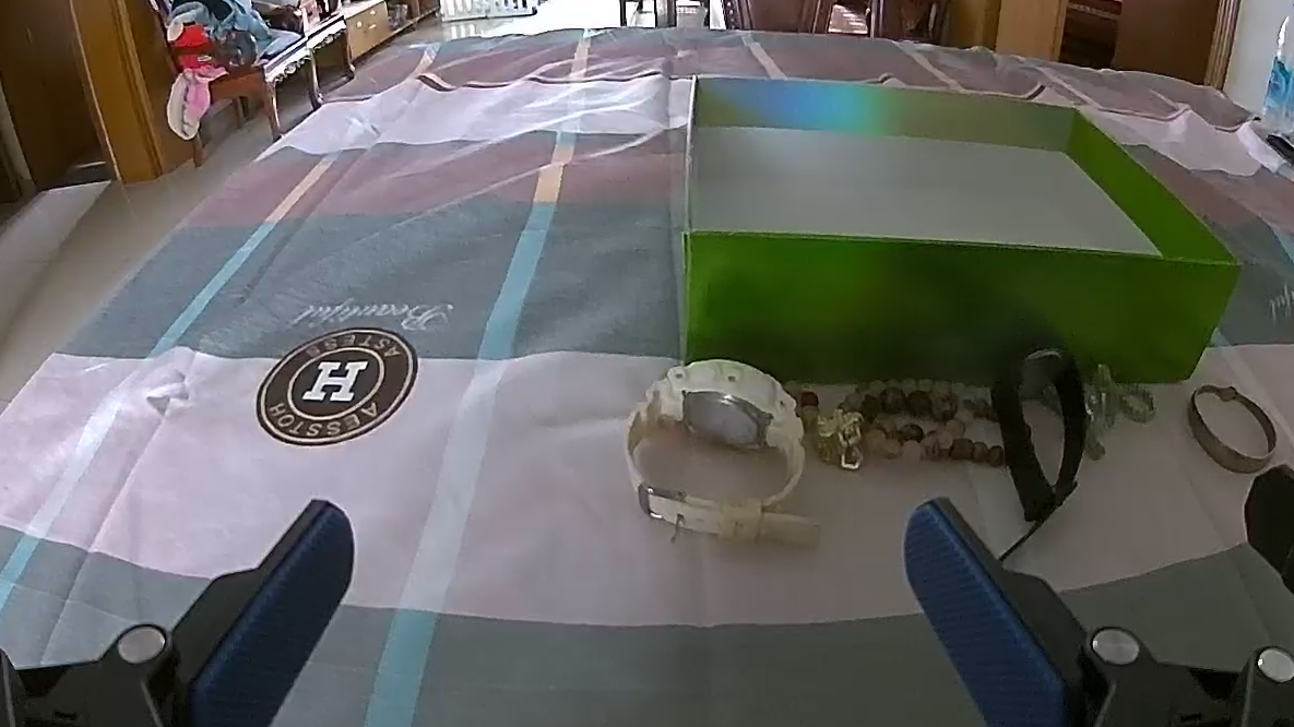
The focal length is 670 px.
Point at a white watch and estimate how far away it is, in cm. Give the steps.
Location: (725, 401)
Endpoints: (722, 360), (722, 536)
Apparent size = 536 − 360 = 176 px
True size ≈ 6.2 cm
Depth = focal length × true size ÷ apparent size = 670 × 6.2 ÷ 176 = 23.6 cm
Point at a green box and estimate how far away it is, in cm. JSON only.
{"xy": [1119, 267], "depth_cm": 22.6}
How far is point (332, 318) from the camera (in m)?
0.334
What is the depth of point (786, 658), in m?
0.183
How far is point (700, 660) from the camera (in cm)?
18.4
